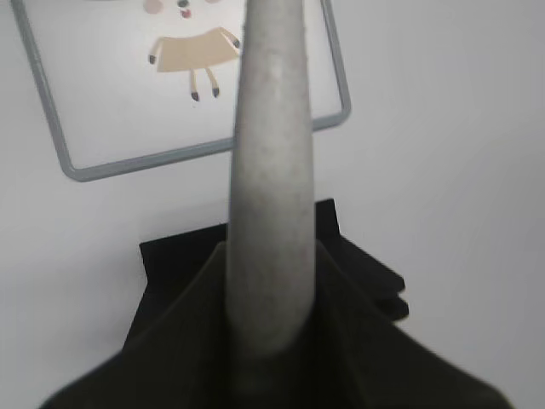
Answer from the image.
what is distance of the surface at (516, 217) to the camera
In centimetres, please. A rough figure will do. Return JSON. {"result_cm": 37}
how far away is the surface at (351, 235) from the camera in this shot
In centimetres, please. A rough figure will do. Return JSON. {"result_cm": 35}
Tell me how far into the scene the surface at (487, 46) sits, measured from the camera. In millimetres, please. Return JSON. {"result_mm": 350}
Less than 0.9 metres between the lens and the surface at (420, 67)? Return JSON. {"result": true}
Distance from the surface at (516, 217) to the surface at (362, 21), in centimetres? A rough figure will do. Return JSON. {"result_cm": 22}
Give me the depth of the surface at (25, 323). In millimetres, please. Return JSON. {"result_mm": 323}
